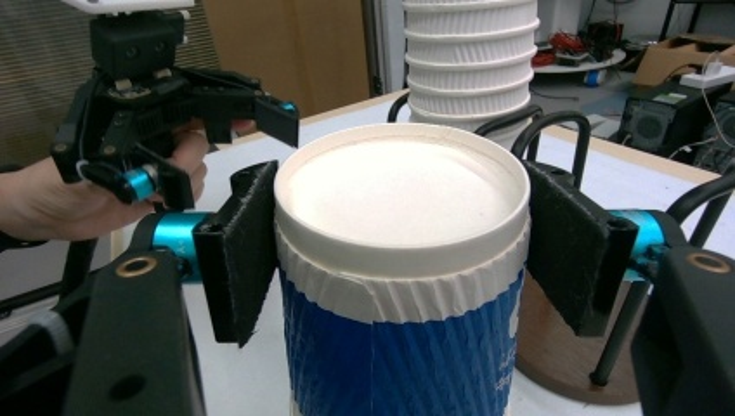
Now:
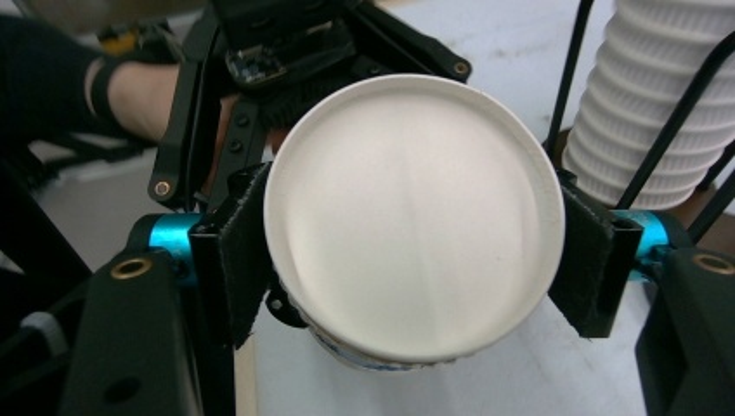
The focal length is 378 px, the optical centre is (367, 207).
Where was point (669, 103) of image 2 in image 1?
hidden
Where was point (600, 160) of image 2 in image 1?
hidden
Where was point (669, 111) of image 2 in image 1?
hidden
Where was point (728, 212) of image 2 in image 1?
hidden
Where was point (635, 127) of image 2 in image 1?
hidden
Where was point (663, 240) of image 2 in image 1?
on the gripper
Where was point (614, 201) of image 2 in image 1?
hidden
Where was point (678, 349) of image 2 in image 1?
on the gripper
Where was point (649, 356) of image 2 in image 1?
on the gripper
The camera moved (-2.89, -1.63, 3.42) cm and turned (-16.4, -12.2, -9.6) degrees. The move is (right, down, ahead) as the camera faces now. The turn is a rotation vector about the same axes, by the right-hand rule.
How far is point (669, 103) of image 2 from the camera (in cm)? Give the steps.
Same point in image 1: hidden, so can't triangulate
Depth ≈ 17.9 cm
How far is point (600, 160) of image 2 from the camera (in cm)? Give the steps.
Same point in image 1: hidden, so can't triangulate
Depth ≈ 22.2 cm
